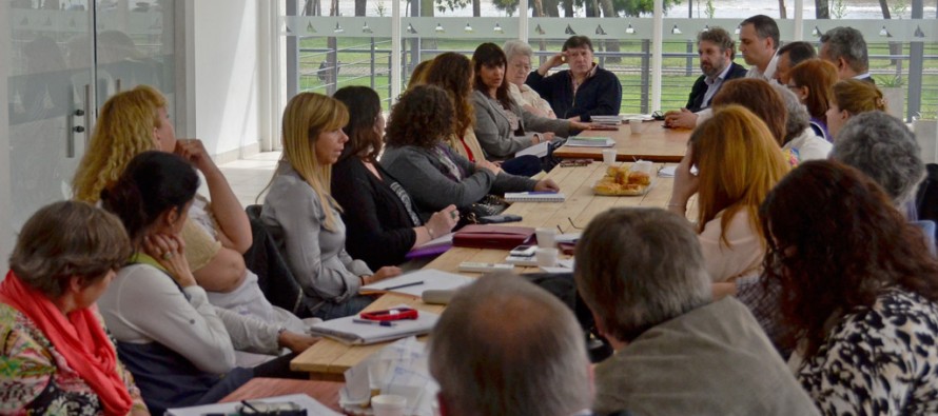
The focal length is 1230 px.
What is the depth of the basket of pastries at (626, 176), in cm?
593.0
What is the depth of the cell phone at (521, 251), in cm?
440.6
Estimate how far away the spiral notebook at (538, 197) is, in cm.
575.0
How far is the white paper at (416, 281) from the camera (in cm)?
399.4
